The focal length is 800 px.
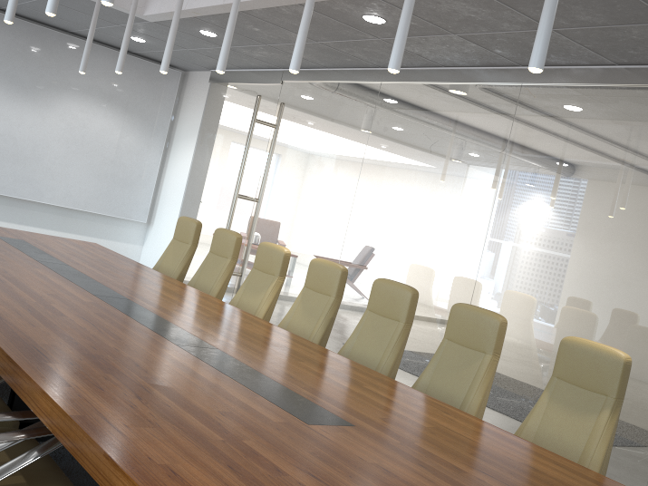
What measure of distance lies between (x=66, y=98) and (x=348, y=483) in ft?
33.3

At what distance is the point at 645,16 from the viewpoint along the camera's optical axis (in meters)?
5.25

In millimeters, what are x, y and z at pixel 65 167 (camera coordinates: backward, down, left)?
(-11838, -1122, 3828)

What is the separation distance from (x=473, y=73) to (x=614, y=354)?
162 inches

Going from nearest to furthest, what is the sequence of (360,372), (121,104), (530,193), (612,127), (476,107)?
(360,372) < (612,127) < (530,193) < (476,107) < (121,104)

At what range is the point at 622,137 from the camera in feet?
21.3

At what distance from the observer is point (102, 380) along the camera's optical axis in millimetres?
3269

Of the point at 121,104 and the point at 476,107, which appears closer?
the point at 476,107

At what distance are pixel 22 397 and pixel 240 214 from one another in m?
7.78

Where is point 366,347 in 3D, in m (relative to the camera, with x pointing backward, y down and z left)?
(-5.74, 0.74, -0.30)

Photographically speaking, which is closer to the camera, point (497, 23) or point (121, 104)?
point (497, 23)

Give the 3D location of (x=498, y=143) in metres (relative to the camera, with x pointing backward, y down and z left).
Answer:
(-7.50, -0.93, -1.64)

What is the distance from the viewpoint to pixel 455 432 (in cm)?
384

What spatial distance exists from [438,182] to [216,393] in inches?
196

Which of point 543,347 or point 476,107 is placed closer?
point 543,347

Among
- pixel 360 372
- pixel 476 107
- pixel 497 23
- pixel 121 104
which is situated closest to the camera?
pixel 360 372

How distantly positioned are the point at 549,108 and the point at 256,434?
504 cm

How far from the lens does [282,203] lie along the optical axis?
10099 millimetres

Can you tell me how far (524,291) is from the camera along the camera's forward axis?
23.0ft

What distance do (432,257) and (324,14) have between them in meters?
2.56

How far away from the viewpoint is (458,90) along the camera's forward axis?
802 cm

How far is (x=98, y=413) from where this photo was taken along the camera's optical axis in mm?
2825

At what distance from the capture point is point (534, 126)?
7.21m
